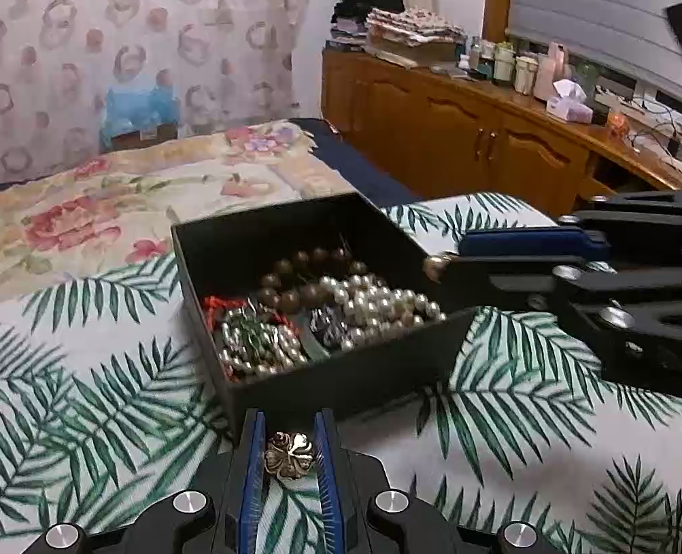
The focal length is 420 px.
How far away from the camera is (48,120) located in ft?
4.85

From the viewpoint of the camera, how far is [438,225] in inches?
14.88

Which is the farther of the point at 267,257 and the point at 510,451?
the point at 267,257

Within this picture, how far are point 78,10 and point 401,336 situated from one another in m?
2.01

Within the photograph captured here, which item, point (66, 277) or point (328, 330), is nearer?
point (328, 330)

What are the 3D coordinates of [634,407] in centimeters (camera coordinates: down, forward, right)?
(8.2, 22.8, 20.8)

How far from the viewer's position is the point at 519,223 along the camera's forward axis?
40.5 centimetres

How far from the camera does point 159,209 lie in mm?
948

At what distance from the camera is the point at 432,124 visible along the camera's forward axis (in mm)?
1580

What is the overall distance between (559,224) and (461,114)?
146.5cm

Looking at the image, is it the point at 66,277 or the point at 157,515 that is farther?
the point at 66,277

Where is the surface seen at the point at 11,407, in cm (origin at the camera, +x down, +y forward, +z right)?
(7.2, 17.8, -19.0)

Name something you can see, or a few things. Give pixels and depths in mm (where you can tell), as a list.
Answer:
- floral bed [88, 216]: 901 mm
- wooden cabinet [462, 134]: 1462 mm
- black open box [346, 379]: 181 mm
- bronze flower-shaped brooch [290, 455]
- palm-leaf cloth [54, 434]: 173 mm

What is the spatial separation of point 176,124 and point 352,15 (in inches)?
40.54

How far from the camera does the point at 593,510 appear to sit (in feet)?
0.56

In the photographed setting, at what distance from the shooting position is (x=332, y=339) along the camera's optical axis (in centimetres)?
22.2

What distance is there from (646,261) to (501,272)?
2.74 inches

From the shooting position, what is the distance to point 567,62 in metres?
1.25
